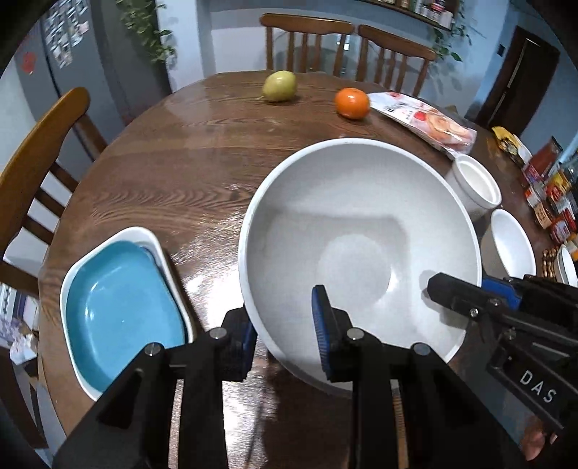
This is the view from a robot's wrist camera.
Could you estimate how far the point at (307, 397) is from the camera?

14.2 cm

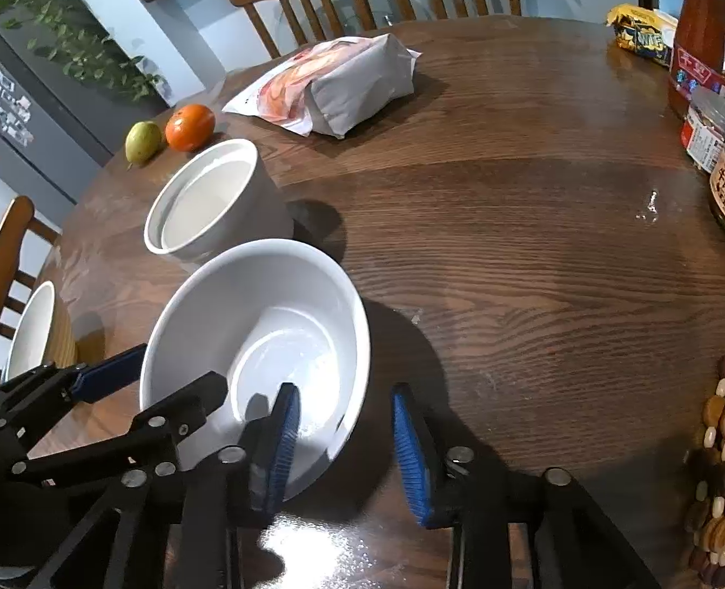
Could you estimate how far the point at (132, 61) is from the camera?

85.9 cm

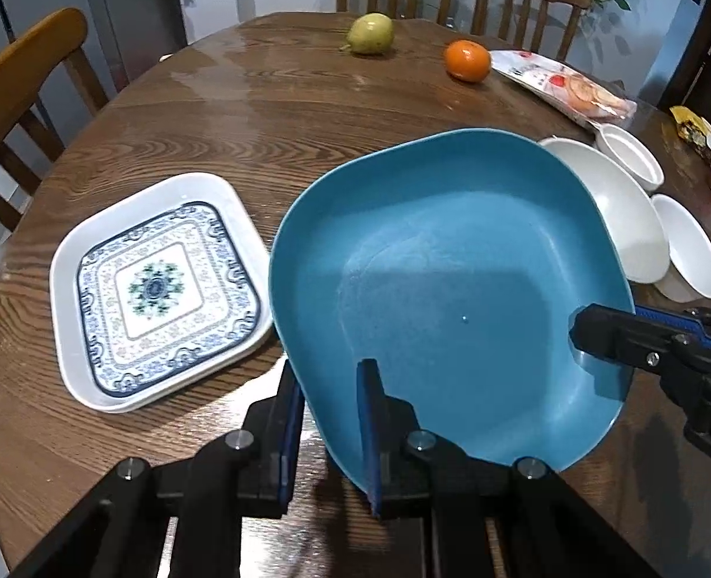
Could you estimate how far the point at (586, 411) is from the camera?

11.6 cm

